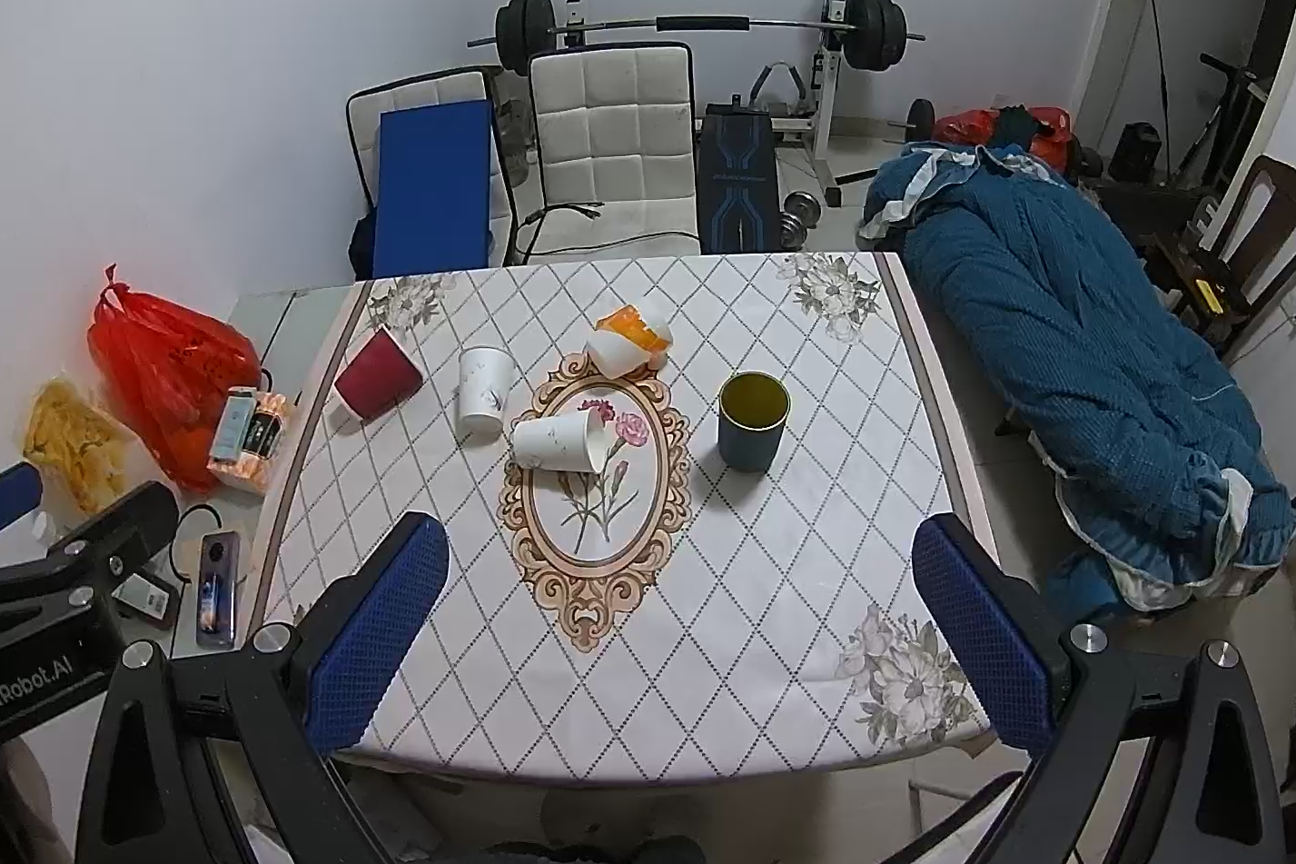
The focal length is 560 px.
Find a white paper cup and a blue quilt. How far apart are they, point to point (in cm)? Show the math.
White paper cup: pixel (570, 442), depth ≈ 58.5 cm
Blue quilt: pixel (1145, 426), depth ≈ 93.9 cm
Difference in the image plane ≈ 117.6 cm
Depth difference = 93.9 − 58.5 = 35.4 cm
Total distance = √(difference in the image plane² + depth difference²) = √(117.6² + 35.4²) = 122.8 cm
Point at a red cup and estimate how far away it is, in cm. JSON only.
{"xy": [378, 376], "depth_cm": 65.4}
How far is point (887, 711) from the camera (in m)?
0.448
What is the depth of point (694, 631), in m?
0.515
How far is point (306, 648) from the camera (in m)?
0.065
